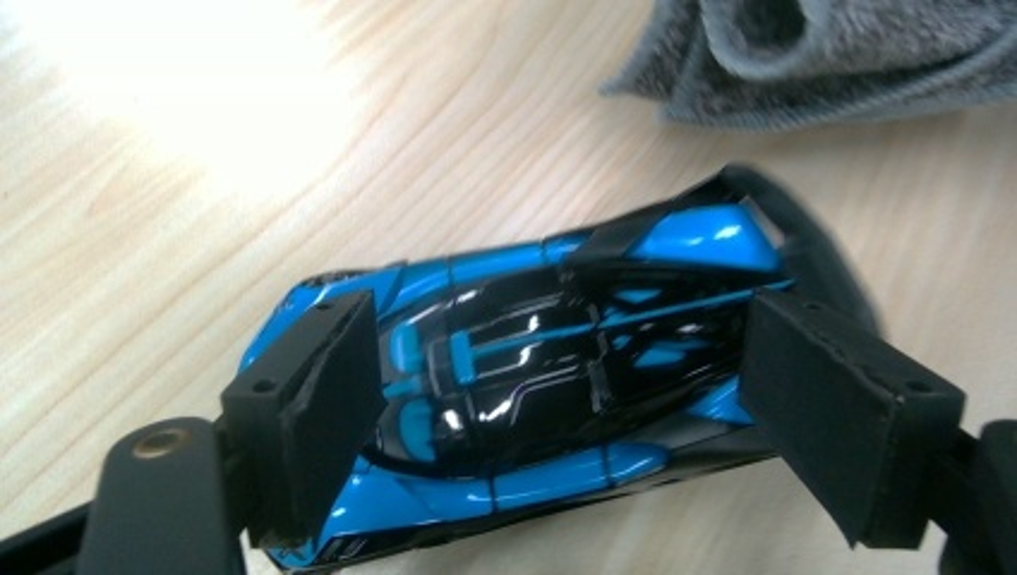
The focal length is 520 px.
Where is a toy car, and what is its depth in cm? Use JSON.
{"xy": [560, 341], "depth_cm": 11.1}
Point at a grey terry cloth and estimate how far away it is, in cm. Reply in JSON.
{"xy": [754, 65], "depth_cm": 14.0}
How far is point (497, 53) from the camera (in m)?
0.197
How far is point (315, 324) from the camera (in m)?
0.081
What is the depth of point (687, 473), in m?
0.112
